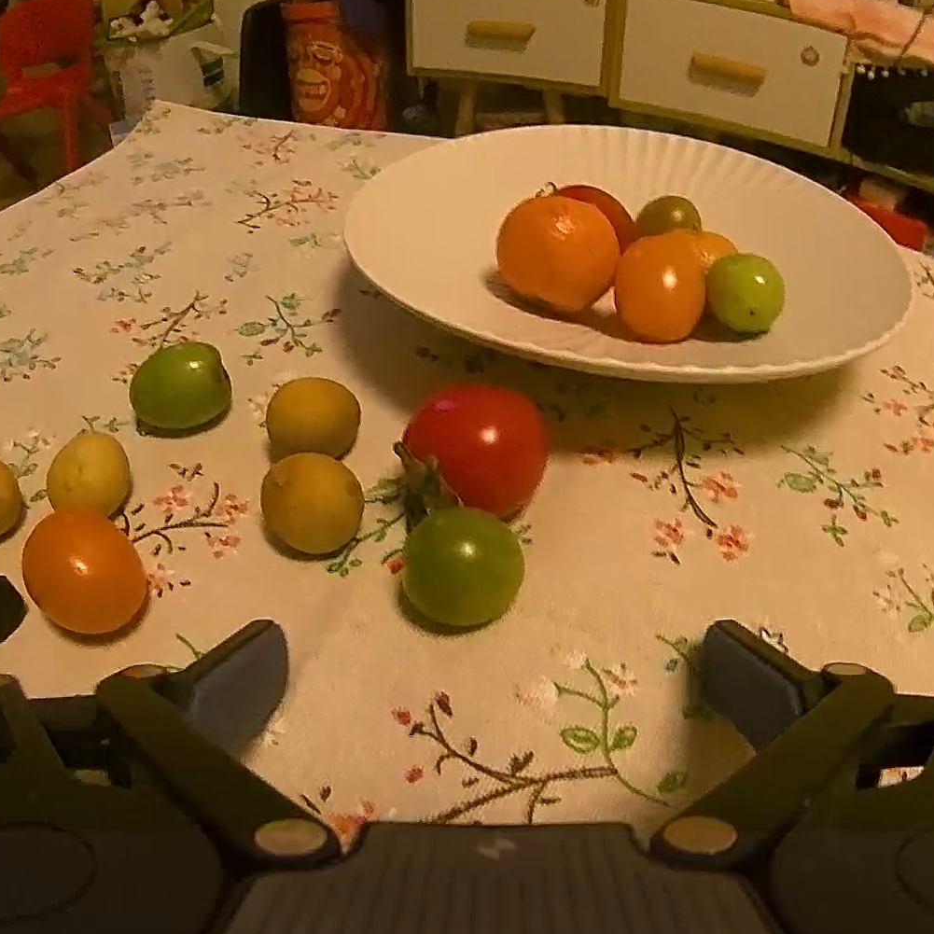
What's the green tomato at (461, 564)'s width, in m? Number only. 0.027
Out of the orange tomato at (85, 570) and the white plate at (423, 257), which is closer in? orange tomato
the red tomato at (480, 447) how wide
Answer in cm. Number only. 3.5
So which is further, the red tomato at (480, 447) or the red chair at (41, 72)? red chair
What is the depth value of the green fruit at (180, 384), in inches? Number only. 7.9
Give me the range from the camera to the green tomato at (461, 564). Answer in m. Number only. 0.148
